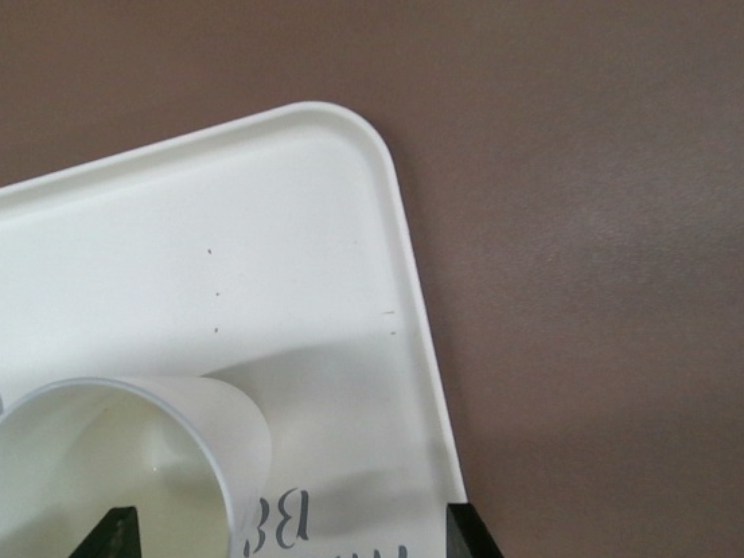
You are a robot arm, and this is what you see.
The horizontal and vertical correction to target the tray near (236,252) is 2.6 cm left and 8.3 cm up.
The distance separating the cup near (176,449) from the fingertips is 7.4 cm.
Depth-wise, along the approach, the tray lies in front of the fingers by 6.1 cm.
